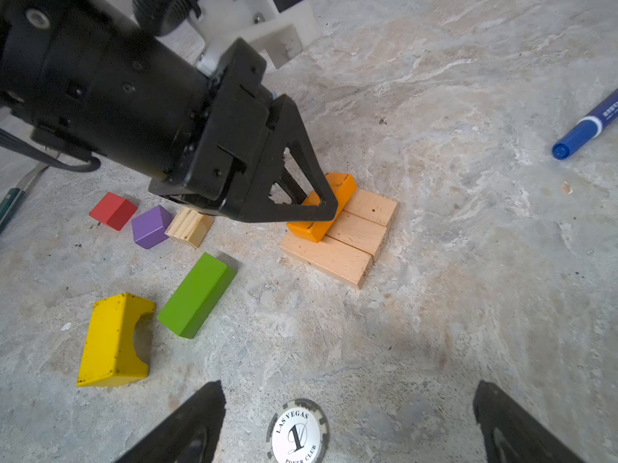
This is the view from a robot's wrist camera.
**Question:** Could you work out how the marker @ x=608, y=108 must move to reach the green block @ x=197, y=294, in terms of the camera's left/right, up/down and forward/back?
A) left 0.337 m, up 0.143 m, back 0.007 m
B) left 0.337 m, down 0.143 m, back 0.007 m
C) right 0.337 m, down 0.143 m, back 0.007 m
D) right 0.337 m, up 0.143 m, back 0.007 m
**Answer:** B

**Question:** relative to the chip @ x=297, y=435, is the marker @ x=608, y=108 left or right in the picture?
A) right
B) left
**Answer:** A

**Question:** Would going 0.08 m forward take the gripper's fingertips beyond the chip @ x=297, y=435?
A) No
B) Yes
**Answer:** B

**Question:** Considering only the vertical axis of the image, is the green block @ x=197, y=294 down or up from the chip @ x=297, y=435?
A) up
B) down
**Answer:** A

